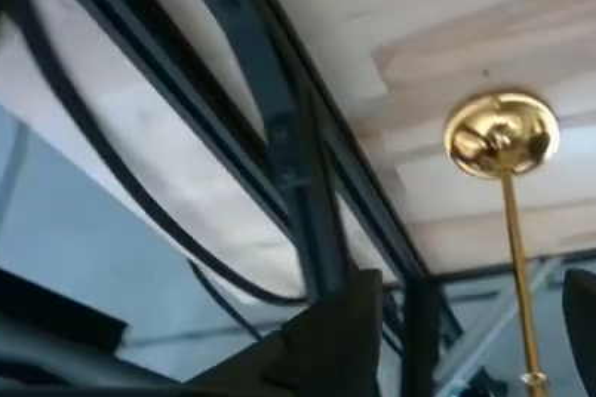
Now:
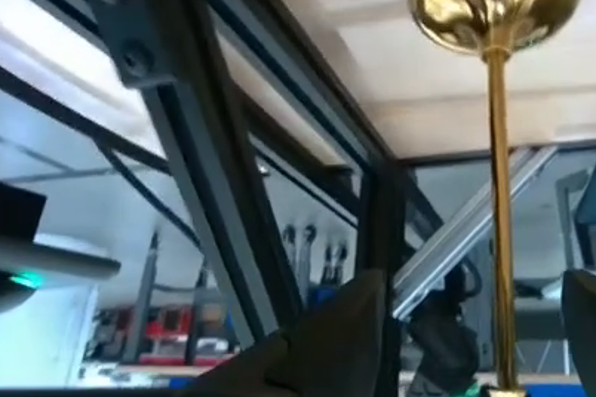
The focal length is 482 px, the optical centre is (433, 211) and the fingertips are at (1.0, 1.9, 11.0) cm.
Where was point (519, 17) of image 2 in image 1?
[520, 146]
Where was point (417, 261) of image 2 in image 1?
[452, 358]
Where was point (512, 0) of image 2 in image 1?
[514, 135]
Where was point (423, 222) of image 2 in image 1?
[452, 337]
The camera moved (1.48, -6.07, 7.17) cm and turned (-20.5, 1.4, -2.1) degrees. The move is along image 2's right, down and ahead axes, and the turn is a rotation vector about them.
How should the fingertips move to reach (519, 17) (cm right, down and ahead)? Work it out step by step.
Same point in image 1: (520, 146)
Lens distortion: small
Without the rotation = (520, 146) rotated by (20.5, -1.4, 2.1) degrees = (524, -43)
Shift in y = -43 - 17 = -60 px
Pixels from centre = -43 - 211 = -254 px
Depth = (focal length * move down - pixels from centre * move ahead) / shift = (482 * (-6.07) - (-254) * 7.17) / (-60) = (-2925.74 - (-1821.18)) / (-60) = -1104.56 / (-60) = 18.4 cm
Right of the camera = (x - centre x) * depth / focal length = (519 - 433) * 18.4 / 482 = 3.3 cm
Down from the camera = (y - centre y) * depth / focal length = (17 - 211) * 18.4 / 482 = -7.4 cm
Offset = (right, down, depth) - fingertips = (3.3, -7.4, 18.4) - (1.0, 1.9, 11.0) = (2.3, -9.3, 7.4) cm
Between the fingers? no
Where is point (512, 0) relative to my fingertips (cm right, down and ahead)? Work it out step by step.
Same point in image 1: (514, 135)
Lens distortion: small
Without the rotation = (514, 135) rotated by (20.5, -1.4, 2.1) degrees = (518, -57)
Shift in y = -57 - 0 = -57 px
Pixels from centre = -57 - 211 = -268 px
Depth = (focal length * move down - pixels from centre * move ahead) / shift = (482 * (-6.07) - (-268) * 7.17) / (-57) = (-2925.74 - (-1921.56)) / (-57) = -1004.18 / (-57) = 17.6 cm
Right of the camera = (x - centre x) * depth / focal length = (512 - 433) * 17.6 / 482 = 2.9 cm
Down from the camera = (y - centre y) * depth / focal length = (0 - 211) * 17.6 / 482 = -7.7 cm
Offset = (right, down, depth) - fingertips = (2.9, -7.7, 17.6) - (1.0, 1.9, 11.0) = (1.9, -9.6, 6.6) cm
Between the fingers? no
